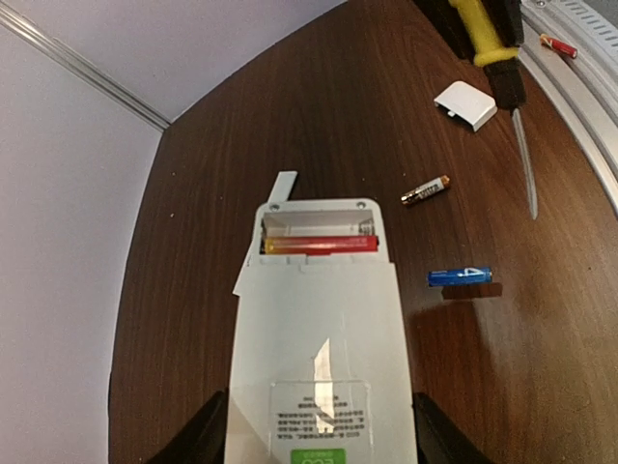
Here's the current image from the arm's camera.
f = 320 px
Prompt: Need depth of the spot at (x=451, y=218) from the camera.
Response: 24.1 centimeters

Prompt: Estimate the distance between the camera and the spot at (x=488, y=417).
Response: 17.2 centimeters

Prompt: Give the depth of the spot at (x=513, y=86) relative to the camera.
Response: 9.5 centimeters

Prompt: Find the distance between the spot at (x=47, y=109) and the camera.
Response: 49.9 centimeters

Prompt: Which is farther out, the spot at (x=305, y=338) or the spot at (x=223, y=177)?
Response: the spot at (x=223, y=177)

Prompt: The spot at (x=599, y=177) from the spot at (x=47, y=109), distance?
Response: 89.4 centimeters

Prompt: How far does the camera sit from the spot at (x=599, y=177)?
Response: 17.8 centimeters

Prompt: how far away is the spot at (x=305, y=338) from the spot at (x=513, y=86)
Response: 11.5 centimeters

